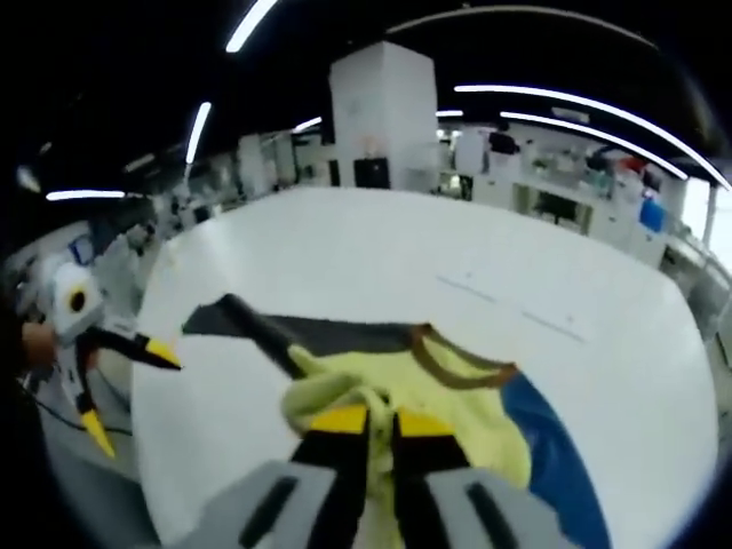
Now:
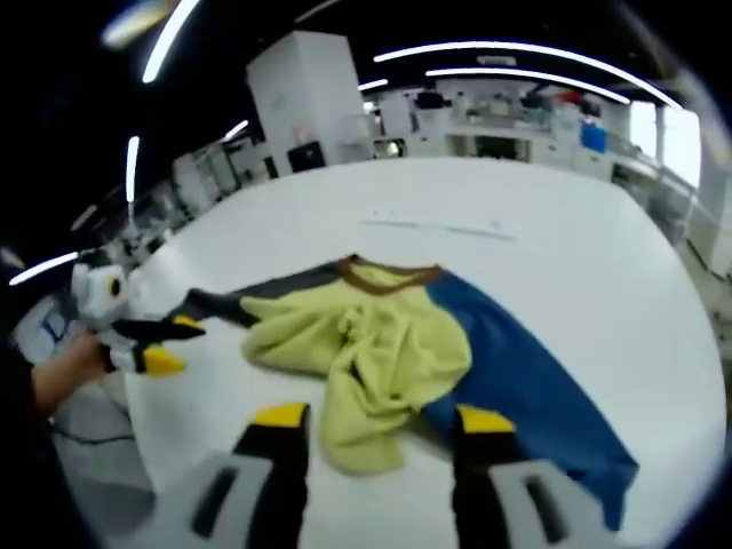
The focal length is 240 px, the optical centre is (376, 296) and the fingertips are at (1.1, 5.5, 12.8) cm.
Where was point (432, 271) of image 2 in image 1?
[509, 371]
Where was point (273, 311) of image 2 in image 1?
[324, 371]
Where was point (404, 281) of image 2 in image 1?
[479, 377]
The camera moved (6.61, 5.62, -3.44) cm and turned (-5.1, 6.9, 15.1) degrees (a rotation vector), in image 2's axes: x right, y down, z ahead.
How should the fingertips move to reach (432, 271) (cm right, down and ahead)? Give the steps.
In image 1: (509, 371)
Lens distortion: too large to triangulate
Depth ≈ 29.3 cm
Right of the camera ≈ 7.1 cm
Down from the camera ≈ -3.1 cm
From the fingertips = (right, down, depth) − fingertips = (7.1, -3.1, 29.3) − (1.1, 5.5, 12.8) = (6.0, -8.6, 16.5) cm
Is that point where the fingertips would close? no
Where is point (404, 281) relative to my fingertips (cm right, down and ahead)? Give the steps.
In image 1: (479, 377)
Lens distortion: too large to triangulate
Depth ≈ 29.1 cm
Right of the camera = (x − centre x) × depth / focal length = (404 − 376) × 29.1 / 240 = 3.4 cm
Down from the camera = (y − centre y) × depth / focal length = (281 − 296) × 29.1 / 240 = -1.8 cm
From the fingertips = (right, down, depth) − fingertips = (3.4, -1.8, 29.1) − (1.1, 5.5, 12.8) = (2.3, -7.3, 16.3) cm
Is that point where the fingertips would close? no
